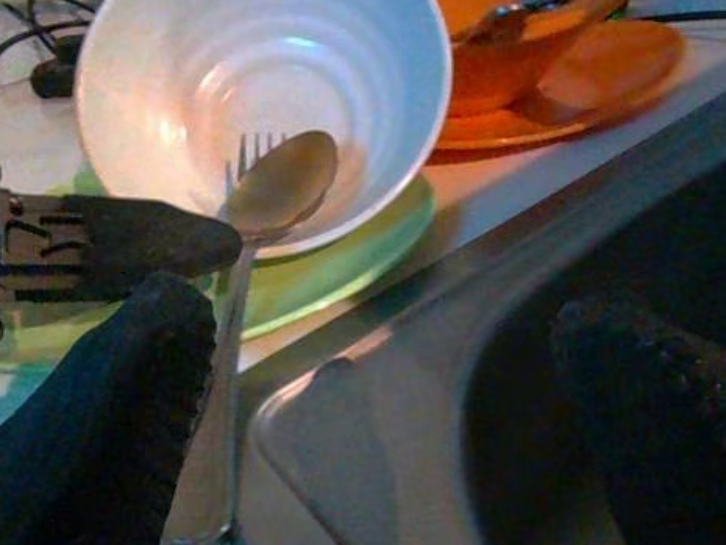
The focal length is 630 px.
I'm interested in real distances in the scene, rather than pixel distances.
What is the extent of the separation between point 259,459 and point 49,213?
0.097 meters

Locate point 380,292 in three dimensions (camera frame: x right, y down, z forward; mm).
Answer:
(6, 8, 238)

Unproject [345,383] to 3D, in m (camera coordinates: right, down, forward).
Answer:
(-0.006, 0.036, 0.201)

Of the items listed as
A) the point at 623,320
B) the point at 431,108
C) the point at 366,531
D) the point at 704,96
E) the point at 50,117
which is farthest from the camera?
the point at 50,117

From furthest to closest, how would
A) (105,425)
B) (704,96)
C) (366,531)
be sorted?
(704,96), (366,531), (105,425)

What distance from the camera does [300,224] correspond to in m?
0.253

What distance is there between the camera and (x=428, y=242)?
26.6cm

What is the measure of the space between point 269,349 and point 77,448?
0.156 metres

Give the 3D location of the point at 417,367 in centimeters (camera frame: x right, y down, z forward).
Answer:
(1.7, 3.1, 20.4)

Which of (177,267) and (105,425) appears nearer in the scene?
(105,425)

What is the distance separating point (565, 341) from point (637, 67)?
31.4 cm

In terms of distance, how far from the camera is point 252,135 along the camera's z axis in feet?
0.967

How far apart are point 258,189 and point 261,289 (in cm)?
4.7

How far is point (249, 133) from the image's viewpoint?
0.295 metres

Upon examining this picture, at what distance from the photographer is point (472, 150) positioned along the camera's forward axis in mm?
336

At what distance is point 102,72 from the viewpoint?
27.4 centimetres

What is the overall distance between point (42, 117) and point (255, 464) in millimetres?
489

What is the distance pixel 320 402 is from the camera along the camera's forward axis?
0.196m

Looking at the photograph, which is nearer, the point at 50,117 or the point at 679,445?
the point at 679,445

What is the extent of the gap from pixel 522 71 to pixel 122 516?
31.5 centimetres

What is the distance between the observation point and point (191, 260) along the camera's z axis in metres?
0.219

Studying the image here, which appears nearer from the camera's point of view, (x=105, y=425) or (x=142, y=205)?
(x=105, y=425)

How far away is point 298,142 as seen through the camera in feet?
0.879
